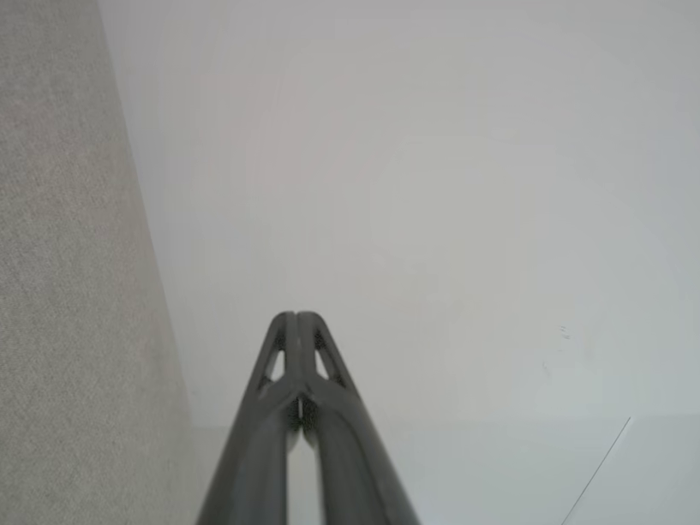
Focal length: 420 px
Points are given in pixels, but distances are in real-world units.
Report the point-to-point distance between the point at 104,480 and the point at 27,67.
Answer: approx 267 mm
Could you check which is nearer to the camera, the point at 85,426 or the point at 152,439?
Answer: The closer one is the point at 85,426.
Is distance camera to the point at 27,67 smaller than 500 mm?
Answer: Yep.
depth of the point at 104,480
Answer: Estimated at 272 mm.
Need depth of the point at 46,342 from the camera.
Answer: That's 213 mm.
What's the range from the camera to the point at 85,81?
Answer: I'd estimate 269 mm.
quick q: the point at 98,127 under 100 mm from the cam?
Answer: Nope.
